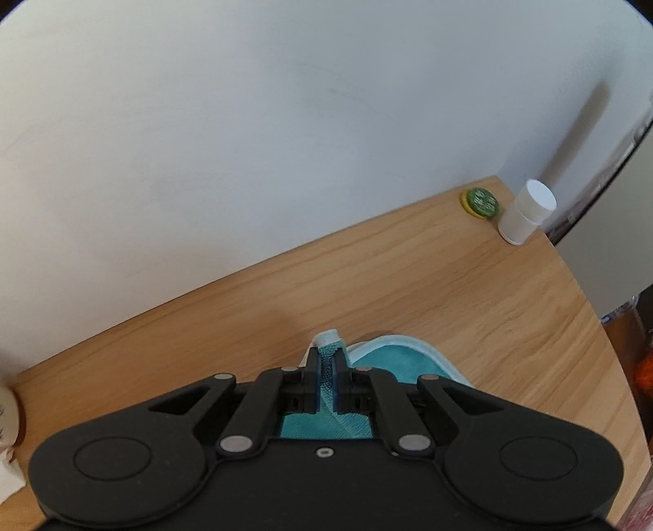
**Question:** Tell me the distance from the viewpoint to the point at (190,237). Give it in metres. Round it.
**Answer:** Roughly 0.20 m.

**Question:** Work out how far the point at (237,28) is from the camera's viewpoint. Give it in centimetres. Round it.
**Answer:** About 10 cm from the camera.

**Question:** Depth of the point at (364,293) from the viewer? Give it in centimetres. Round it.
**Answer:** The point at (364,293) sits about 27 cm away.

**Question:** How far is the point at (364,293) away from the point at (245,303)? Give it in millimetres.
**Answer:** My estimate is 106 mm.

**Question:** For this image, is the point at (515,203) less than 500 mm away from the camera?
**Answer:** Yes

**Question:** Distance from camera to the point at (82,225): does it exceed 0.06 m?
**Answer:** Yes

